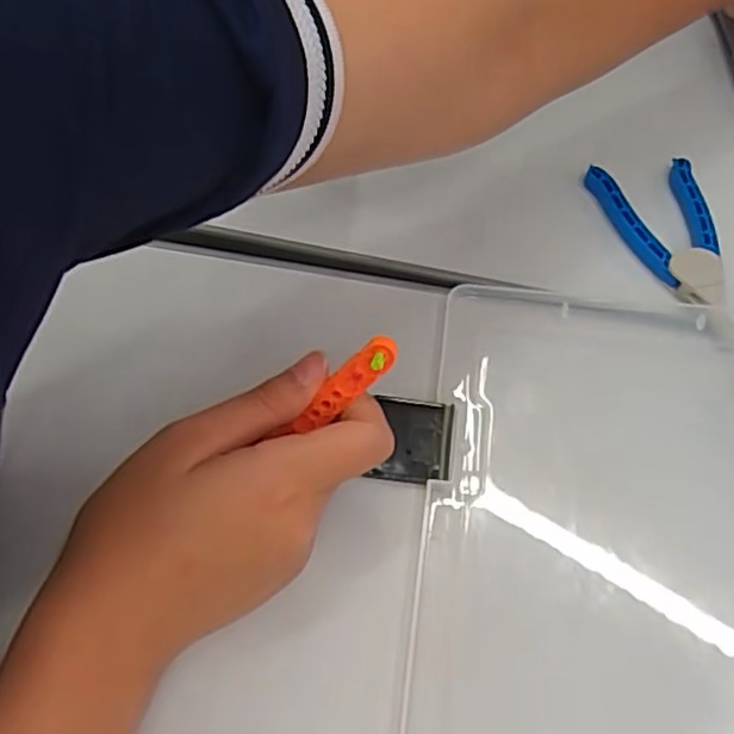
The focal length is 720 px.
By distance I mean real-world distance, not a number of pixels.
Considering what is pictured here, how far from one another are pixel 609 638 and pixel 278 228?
0.250m

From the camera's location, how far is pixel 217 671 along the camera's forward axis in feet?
0.986

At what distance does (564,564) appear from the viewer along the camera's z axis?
0.311 metres

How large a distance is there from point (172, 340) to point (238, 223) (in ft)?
0.235

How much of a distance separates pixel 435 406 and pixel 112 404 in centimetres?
14.8

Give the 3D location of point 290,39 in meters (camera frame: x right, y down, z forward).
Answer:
(-0.022, -0.094, 0.199)

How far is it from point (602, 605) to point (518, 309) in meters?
0.146

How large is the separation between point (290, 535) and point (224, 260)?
0.173 meters

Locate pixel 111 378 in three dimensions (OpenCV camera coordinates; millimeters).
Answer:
(-116, 1, 359)

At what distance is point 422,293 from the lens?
1.251 feet

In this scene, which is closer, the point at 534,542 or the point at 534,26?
the point at 534,26

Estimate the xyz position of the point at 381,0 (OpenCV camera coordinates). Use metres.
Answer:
(0.005, -0.131, 0.240)

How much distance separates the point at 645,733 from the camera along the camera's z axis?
28.4cm

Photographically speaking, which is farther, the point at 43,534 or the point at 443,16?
the point at 43,534

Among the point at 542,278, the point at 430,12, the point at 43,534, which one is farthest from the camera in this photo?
the point at 542,278

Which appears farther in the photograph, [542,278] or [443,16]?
[542,278]

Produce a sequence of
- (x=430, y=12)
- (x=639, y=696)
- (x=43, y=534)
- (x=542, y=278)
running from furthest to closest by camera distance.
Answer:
(x=542, y=278), (x=43, y=534), (x=639, y=696), (x=430, y=12)

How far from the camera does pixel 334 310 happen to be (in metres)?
0.381

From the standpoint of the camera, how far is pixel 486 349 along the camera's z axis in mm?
360

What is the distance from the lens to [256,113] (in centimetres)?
18.9

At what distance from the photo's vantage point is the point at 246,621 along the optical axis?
1.014 ft

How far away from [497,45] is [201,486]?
7.64 inches

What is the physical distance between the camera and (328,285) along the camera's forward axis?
0.387m
